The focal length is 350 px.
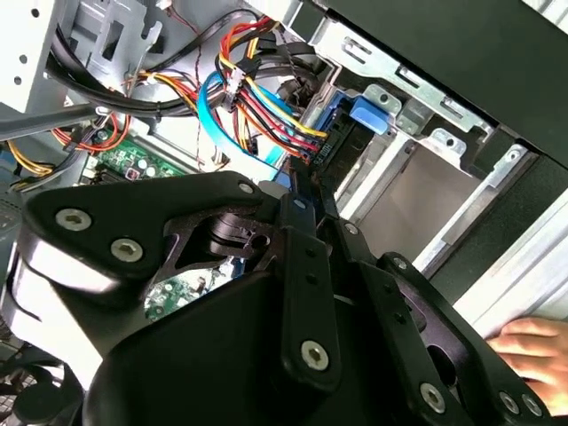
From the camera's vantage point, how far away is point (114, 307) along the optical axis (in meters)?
0.07

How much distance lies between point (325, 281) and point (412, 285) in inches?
1.55

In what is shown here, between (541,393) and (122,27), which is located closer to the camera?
(122,27)

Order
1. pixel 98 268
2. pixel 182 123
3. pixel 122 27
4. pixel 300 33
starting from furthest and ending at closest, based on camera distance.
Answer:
pixel 182 123, pixel 122 27, pixel 300 33, pixel 98 268

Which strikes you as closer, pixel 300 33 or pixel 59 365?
pixel 300 33

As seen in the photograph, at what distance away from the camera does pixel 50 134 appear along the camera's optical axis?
0.32m

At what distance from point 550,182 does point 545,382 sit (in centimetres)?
29.5

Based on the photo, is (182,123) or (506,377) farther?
(182,123)

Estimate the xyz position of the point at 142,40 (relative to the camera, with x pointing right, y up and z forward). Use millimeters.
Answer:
(-95, 116, 237)

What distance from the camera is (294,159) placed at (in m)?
0.16

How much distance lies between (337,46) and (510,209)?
9.9 centimetres

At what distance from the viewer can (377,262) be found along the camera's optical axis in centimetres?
12.2

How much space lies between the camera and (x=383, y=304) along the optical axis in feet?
0.29

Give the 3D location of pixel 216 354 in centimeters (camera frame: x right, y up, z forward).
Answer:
(-1.2, -2.7, 6.5)

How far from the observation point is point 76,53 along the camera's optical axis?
0.29m

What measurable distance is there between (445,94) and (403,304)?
0.09m

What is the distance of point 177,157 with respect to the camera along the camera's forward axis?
0.32 meters

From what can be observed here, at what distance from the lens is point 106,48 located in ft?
0.79

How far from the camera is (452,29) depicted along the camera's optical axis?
12.5 cm

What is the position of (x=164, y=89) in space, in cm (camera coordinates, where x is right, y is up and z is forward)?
(-10.1, 10.4, 29.9)

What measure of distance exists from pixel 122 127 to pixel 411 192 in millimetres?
250

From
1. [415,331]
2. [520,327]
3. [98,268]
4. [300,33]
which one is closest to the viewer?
[98,268]

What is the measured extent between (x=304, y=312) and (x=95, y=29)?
0.31m
